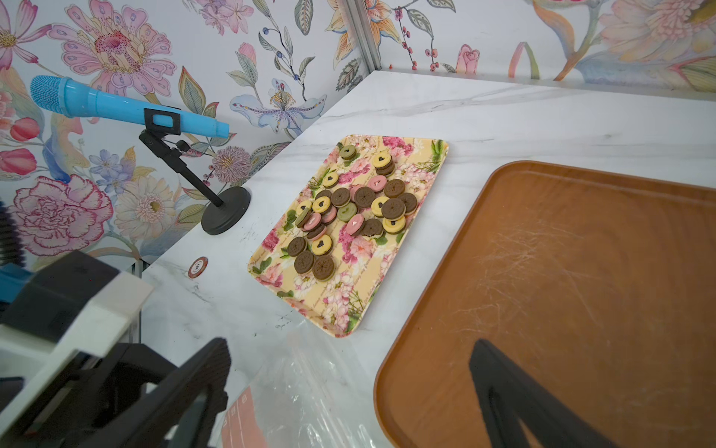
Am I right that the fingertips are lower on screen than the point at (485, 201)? yes
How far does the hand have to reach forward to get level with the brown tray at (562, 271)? around 121 mm
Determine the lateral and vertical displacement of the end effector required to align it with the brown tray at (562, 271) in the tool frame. right: 192 mm, down: 56 mm
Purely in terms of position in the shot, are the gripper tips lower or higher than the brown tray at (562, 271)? lower
